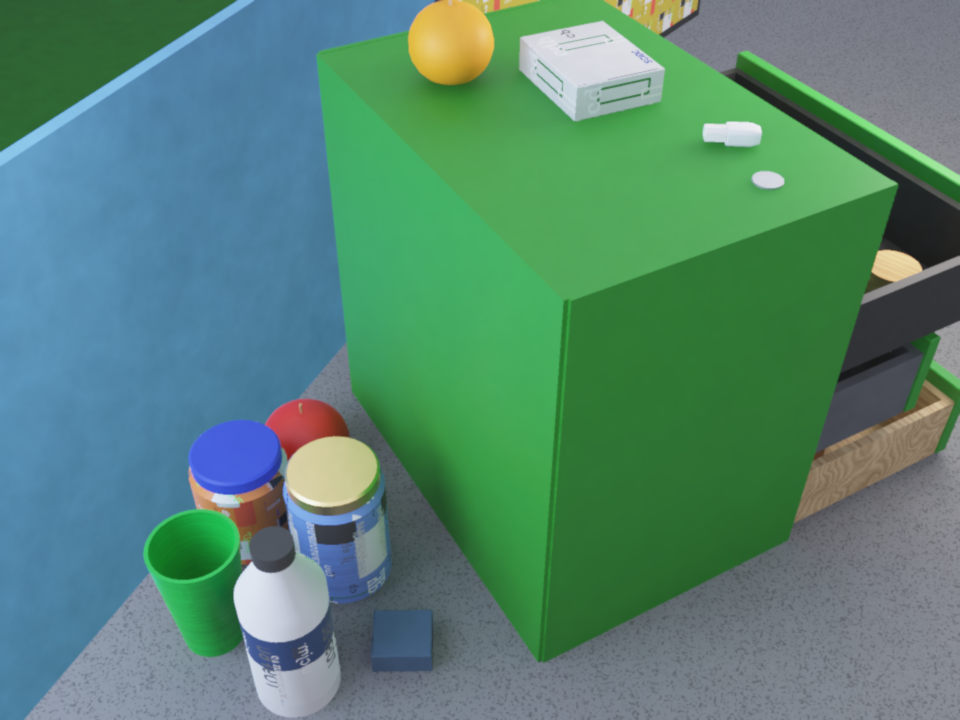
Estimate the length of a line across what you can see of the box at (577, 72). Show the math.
Actual span ≈ 8.7 cm
Endpoints: (533, 82), (650, 58)
Span in the image = sqrt((650 - 533)^2 + (82 - 58)^2) = 119 px
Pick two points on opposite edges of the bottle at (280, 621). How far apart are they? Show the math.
Actual span ≈ 6.3 cm
Endpoints: (241, 628), (331, 614)
Span in the image = sqrt((331 - 241)^2 + (628 - 614)^2) = 91 px
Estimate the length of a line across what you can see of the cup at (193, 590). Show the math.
Actual span ≈ 11.7 cm
Endpoints: (192, 510), (194, 652)
Span in the image = sqrt((194 - 192)^2 + (652 - 510)^2) = 142 px
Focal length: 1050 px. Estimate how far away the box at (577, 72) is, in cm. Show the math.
Depth = focal length * actual span / span in the image = 1050 * 8.7 / 119 = 76.8 cm
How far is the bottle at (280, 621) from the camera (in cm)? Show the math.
Depth = focal length * actual span / span in the image = 1050 * 6.3 / 91 = 72.7 cm
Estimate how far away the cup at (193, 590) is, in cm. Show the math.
Depth = focal length * actual span / span in the image = 1050 * 11.7 / 142 = 86.5 cm
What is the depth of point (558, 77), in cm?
75.5
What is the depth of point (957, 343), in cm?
113.4
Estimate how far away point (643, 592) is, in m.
0.852
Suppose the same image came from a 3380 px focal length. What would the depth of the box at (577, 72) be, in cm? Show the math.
Depth = focal length * actual span / span in the image = 3380 * 8.7 / 119 = 247.1 cm
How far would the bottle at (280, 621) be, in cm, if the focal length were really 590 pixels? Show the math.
Depth = focal length * actual span / span in the image = 590 * 6.3 / 91 = 40.8 cm
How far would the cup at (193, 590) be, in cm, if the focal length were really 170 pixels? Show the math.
Depth = focal length * actual span / span in the image = 170 * 11.7 / 142 = 14.0 cm
